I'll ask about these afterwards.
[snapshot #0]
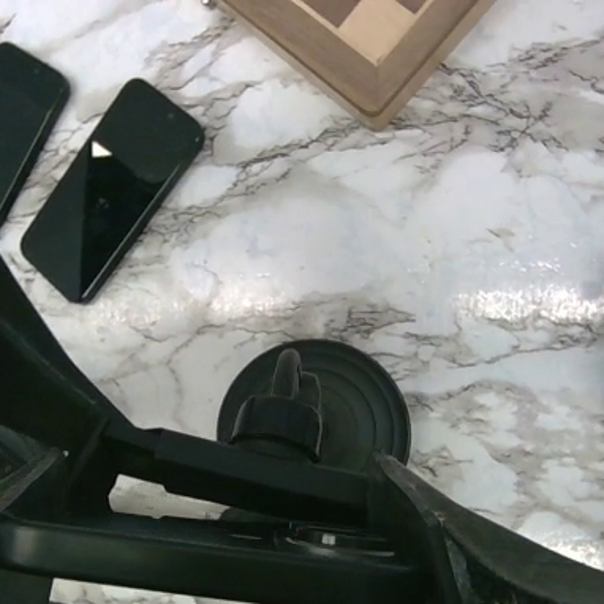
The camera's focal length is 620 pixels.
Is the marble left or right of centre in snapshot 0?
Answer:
Right
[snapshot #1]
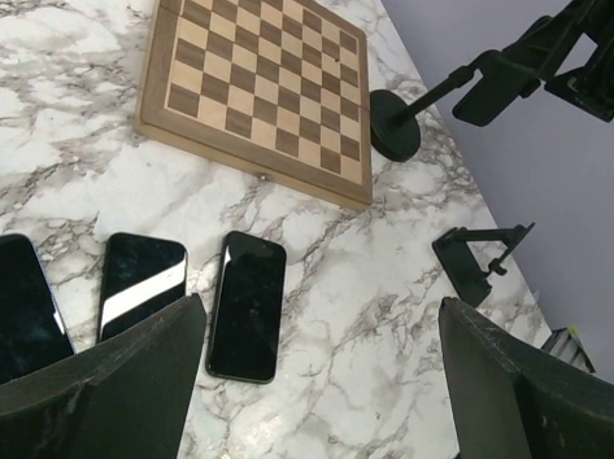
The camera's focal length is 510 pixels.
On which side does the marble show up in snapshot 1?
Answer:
Left
